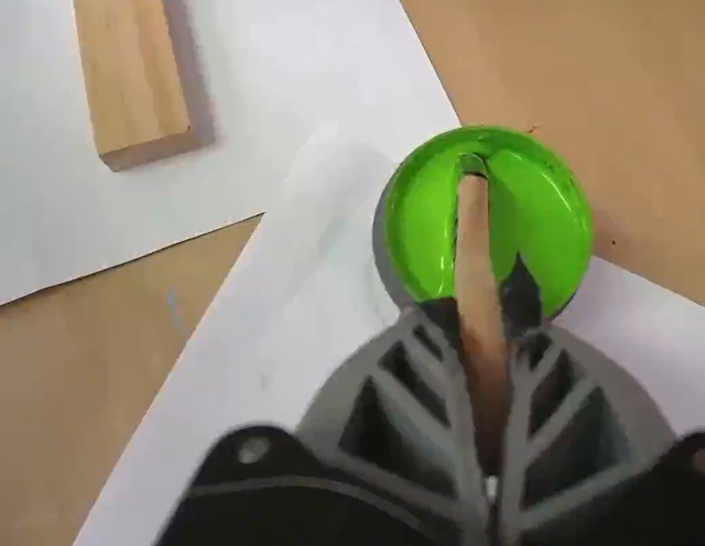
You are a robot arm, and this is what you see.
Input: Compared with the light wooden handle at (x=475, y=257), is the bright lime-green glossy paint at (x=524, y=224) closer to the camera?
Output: No.
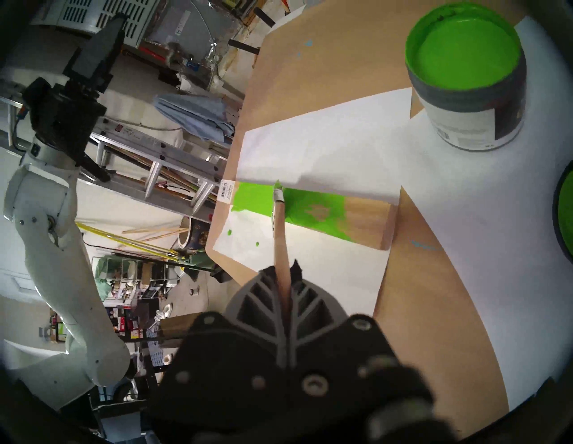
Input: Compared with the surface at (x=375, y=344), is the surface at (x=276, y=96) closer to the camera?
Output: No.
